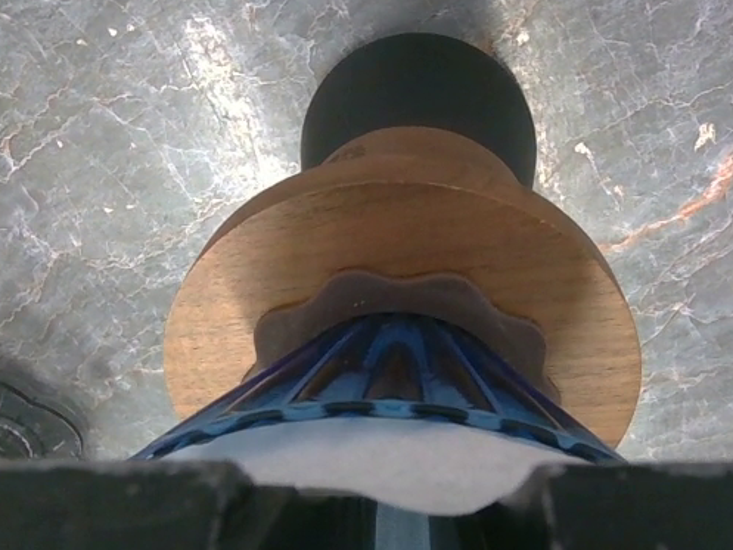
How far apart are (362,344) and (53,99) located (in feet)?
0.73

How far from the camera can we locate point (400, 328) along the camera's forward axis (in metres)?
0.10

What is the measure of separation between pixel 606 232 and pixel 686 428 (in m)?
0.13

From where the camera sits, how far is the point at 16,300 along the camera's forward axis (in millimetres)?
317

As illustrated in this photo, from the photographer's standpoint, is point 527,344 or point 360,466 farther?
point 527,344

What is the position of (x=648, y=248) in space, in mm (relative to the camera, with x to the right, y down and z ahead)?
(123, -12, 270)

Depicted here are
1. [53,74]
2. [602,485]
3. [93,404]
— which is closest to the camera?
[602,485]

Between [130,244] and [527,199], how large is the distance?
0.23 metres

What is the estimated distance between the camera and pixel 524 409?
79 mm

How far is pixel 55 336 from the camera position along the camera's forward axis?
0.33 meters

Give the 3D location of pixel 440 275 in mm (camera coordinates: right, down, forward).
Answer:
(12, 0, 103)

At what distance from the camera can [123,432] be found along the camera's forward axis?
1.188ft

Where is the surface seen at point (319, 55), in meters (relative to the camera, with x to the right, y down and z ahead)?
(-0.017, -0.082, 0.239)

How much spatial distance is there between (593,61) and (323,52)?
0.330ft

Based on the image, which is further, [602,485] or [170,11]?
[170,11]

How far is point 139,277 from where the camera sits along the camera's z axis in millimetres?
303

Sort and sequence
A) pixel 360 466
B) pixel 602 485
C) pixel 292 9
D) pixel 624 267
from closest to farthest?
pixel 602 485
pixel 360 466
pixel 292 9
pixel 624 267

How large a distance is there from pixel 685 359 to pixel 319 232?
0.26 m

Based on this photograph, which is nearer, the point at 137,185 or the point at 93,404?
the point at 137,185

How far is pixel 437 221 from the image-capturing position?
0.319ft

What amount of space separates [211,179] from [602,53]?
163 millimetres

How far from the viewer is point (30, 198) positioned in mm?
285

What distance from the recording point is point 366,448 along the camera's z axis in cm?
7.2
